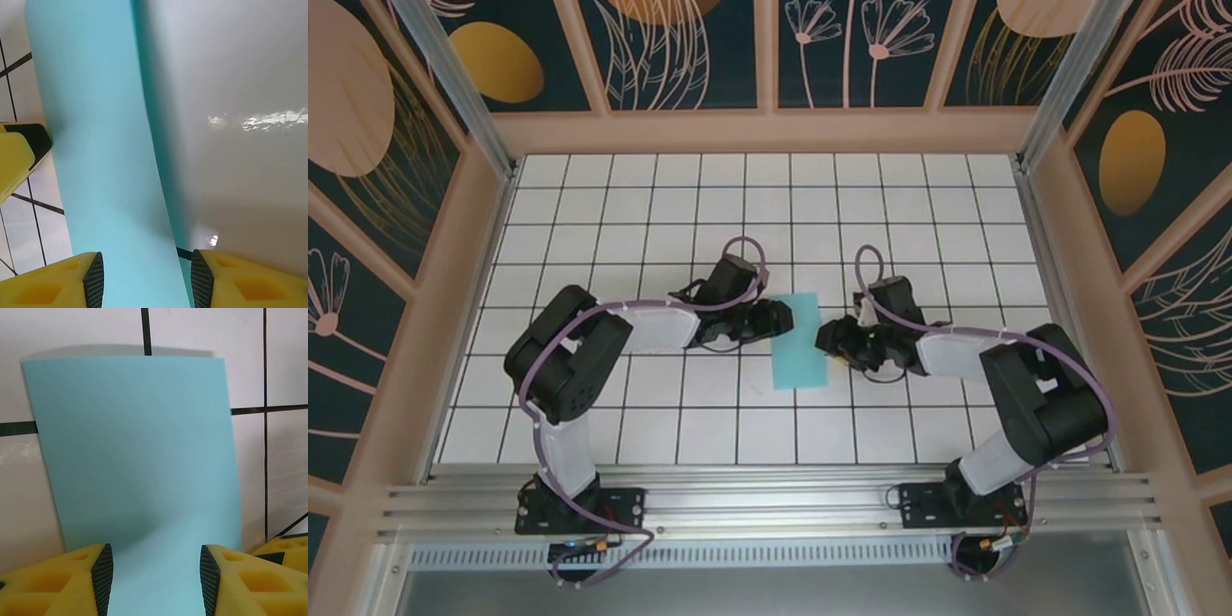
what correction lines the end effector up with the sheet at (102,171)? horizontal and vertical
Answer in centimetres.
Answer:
left: 2.2 centimeters, then up: 1.0 centimeters
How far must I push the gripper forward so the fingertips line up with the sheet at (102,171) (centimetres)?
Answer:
roughly 5.1 centimeters
